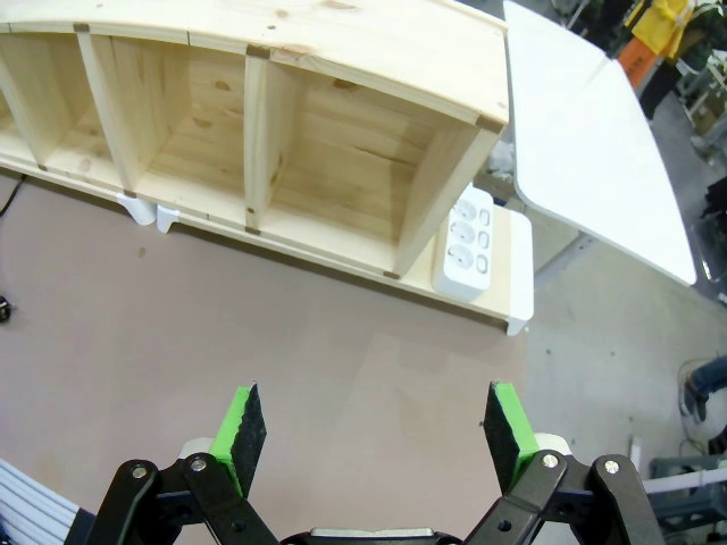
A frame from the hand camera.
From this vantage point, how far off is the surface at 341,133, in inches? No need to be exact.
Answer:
22 inches
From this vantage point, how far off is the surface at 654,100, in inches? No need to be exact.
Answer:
108 inches
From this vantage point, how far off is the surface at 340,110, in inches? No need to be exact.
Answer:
21 inches
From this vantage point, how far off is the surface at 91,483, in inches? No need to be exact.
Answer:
15 inches
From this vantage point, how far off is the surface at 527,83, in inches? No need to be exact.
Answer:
40 inches
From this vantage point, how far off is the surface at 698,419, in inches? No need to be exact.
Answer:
69 inches
